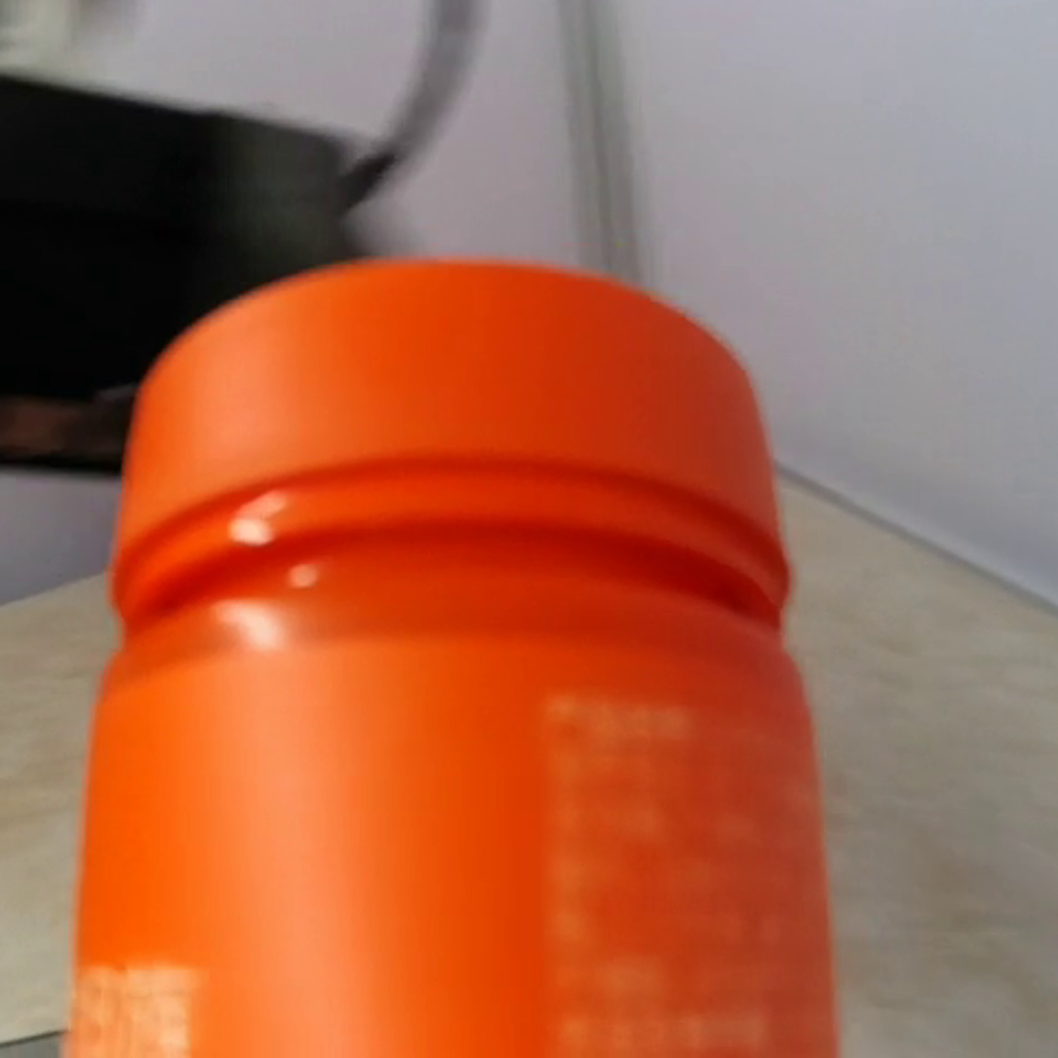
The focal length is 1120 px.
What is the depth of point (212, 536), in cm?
6.6
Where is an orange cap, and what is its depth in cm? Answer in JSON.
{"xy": [378, 362], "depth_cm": 6.5}
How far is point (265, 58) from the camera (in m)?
0.751
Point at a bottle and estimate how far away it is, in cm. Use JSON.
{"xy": [450, 783], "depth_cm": 5.3}
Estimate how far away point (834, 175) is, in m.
0.698
